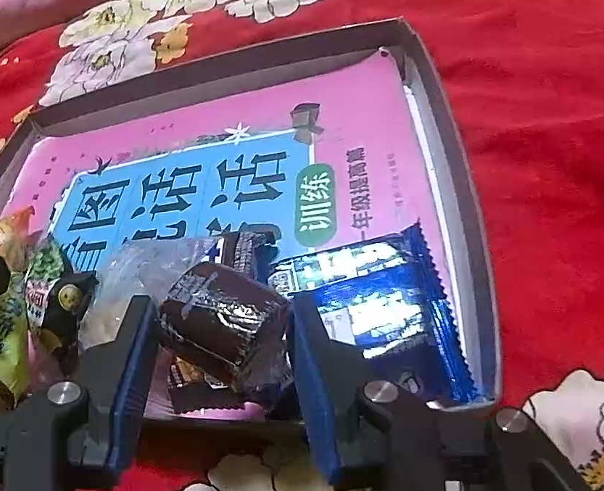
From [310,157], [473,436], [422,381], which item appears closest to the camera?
[473,436]

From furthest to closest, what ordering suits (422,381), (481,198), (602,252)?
(481,198) → (602,252) → (422,381)

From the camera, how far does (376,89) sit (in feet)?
0.804

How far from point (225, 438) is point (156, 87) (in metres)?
0.243

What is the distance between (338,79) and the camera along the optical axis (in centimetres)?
26.3

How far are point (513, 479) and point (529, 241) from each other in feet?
0.421

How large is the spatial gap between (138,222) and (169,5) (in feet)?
1.071

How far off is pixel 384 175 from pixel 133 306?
0.141m

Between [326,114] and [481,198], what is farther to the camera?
[326,114]

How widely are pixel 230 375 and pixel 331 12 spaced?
284 mm

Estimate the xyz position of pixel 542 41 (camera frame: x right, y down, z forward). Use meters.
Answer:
(0.155, -0.118, 0.228)

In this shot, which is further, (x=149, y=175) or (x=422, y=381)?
(x=149, y=175)

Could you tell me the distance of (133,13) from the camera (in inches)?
17.47

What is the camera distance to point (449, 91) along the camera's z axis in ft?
0.771

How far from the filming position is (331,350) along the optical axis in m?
0.100

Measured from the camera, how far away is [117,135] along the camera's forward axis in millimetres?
297

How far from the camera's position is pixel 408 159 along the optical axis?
0.212 metres

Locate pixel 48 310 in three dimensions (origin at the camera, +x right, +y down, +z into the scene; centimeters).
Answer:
(-10.8, 3.1, 17.0)

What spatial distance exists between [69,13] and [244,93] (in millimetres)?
455

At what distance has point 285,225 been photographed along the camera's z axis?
0.209 m

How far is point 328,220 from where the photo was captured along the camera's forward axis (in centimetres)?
20.5

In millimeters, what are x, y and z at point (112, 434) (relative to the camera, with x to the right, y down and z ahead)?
(-32, 35, 70)

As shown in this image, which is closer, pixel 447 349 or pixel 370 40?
pixel 447 349
